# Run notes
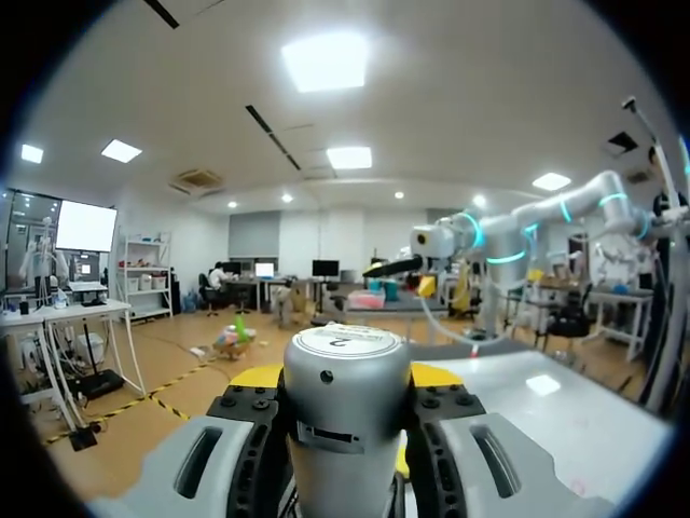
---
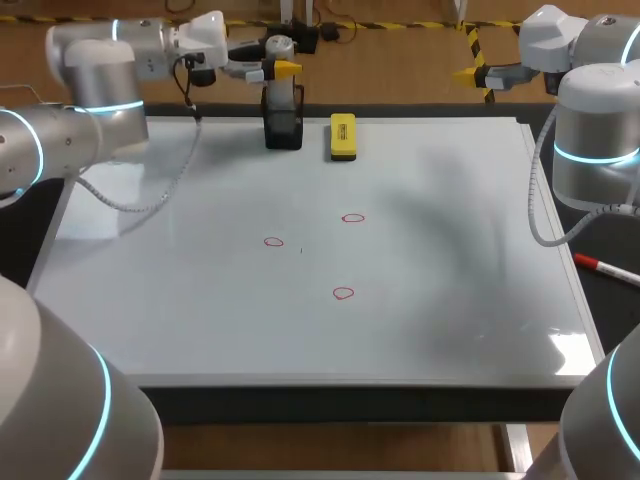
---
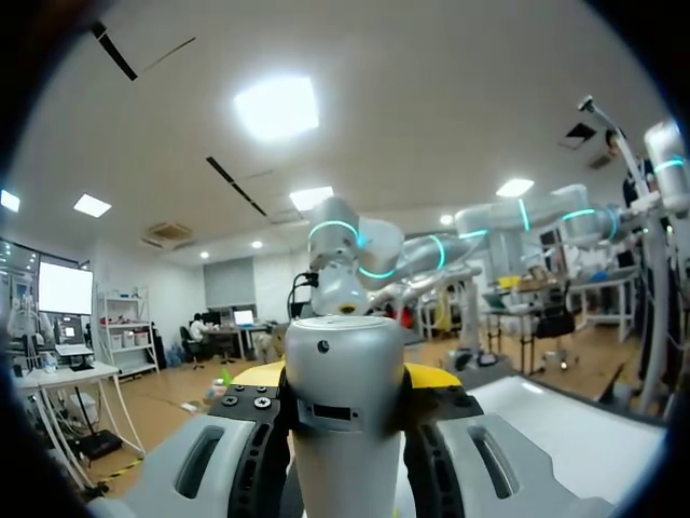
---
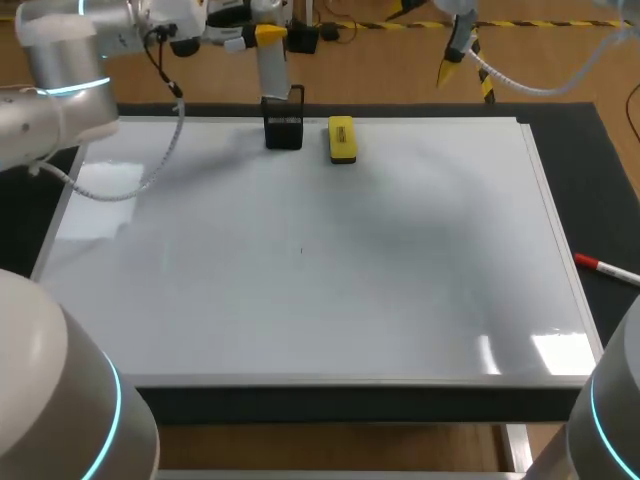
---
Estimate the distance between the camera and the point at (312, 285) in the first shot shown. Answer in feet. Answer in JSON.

{"value_ft": 15.7}

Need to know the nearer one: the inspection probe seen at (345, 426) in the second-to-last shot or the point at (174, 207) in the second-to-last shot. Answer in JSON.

{"value": "inspection probe seen at (345, 426) in the second-to-last shot"}

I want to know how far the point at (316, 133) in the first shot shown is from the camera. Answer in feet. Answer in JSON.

{"value_ft": 8.0}

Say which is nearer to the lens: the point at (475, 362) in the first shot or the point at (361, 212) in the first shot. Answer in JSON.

{"value": "point at (475, 362) in the first shot"}

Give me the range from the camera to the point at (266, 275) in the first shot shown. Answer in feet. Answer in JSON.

{"value_ft": 15.8}

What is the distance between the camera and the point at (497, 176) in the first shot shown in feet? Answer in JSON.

{"value_ft": 10.4}

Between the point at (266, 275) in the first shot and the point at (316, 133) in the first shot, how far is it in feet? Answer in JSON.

{"value_ft": 10.9}

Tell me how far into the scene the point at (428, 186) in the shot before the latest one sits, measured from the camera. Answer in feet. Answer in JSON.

{"value_ft": 10.8}

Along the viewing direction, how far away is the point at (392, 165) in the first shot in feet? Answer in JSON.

{"value_ft": 10.9}

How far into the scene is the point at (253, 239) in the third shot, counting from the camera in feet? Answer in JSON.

{"value_ft": 13.7}

